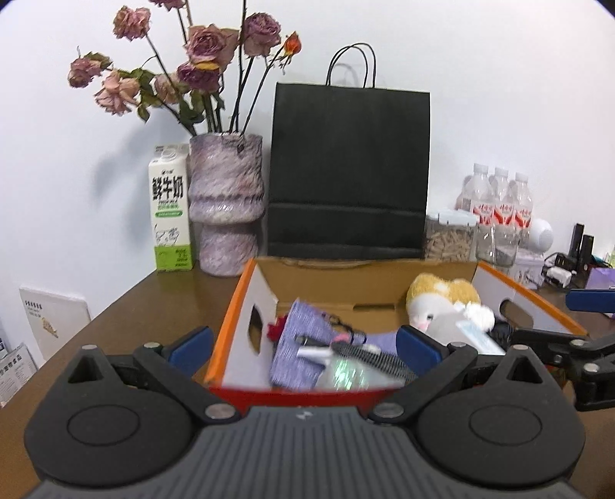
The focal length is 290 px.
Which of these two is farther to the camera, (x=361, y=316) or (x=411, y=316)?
(x=361, y=316)

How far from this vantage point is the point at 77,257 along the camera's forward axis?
616 mm

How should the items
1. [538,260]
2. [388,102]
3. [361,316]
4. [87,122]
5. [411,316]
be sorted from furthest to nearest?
[87,122] > [538,260] > [388,102] > [361,316] > [411,316]

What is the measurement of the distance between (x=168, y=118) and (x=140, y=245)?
0.30 m

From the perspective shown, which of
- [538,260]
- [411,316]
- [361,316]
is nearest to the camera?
[411,316]

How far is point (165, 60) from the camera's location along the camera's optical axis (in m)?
0.46

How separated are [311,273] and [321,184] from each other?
0.506ft

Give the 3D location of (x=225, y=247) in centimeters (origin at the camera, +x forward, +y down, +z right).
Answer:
(47.2, -1.6, -13.5)

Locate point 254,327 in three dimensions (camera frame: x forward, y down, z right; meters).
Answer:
(0.259, 0.066, -0.047)

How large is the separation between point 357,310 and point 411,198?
0.20 meters

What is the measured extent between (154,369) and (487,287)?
0.41 meters

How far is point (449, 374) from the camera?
0.07 m

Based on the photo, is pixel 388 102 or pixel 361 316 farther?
pixel 388 102

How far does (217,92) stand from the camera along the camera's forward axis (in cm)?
35.7

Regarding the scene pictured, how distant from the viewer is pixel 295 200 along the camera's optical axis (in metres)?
0.45

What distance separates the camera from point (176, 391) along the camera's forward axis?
6.5 cm

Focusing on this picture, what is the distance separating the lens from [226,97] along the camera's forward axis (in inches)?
19.45

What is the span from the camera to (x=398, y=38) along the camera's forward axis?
441mm

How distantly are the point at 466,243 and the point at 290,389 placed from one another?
410 mm

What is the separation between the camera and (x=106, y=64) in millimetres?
321

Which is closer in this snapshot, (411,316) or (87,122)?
(411,316)

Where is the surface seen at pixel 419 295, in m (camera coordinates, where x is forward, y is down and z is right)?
(0.319, 0.045, 0.135)

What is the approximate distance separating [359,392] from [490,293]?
11.72 inches
